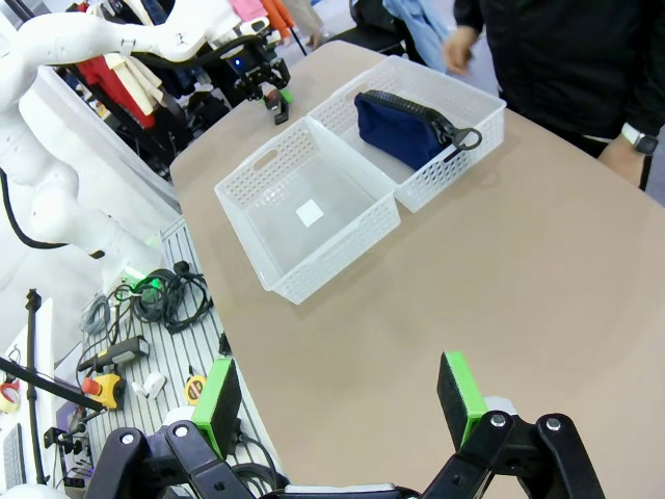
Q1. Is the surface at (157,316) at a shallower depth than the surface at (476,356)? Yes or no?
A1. no

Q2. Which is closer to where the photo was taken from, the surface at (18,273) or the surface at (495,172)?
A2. the surface at (495,172)

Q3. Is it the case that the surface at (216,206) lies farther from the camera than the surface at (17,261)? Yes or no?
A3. no

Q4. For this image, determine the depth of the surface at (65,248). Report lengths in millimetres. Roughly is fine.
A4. 1741 millimetres

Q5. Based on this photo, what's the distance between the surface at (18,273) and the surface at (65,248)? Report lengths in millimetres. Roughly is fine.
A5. 345 millimetres

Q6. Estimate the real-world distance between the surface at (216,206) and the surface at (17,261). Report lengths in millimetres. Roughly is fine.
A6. 1701 millimetres

